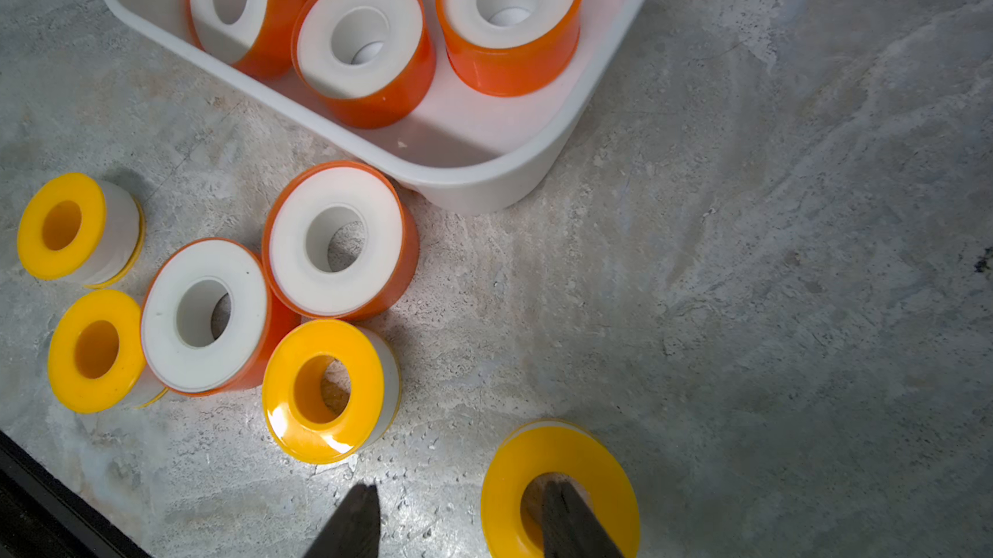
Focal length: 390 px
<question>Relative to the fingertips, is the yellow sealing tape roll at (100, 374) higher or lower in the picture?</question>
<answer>Higher.</answer>
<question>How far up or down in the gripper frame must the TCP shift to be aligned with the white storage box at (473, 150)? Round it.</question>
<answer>Up: 6 cm.</answer>
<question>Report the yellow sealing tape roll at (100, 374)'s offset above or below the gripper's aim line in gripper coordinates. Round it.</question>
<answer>Down: 4 cm.</answer>
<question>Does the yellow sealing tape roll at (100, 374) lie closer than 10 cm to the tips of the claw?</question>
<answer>No.</answer>
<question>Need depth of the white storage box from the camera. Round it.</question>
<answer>Around 20 cm.</answer>
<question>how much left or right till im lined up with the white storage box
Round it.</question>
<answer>Right: 1 cm.</answer>
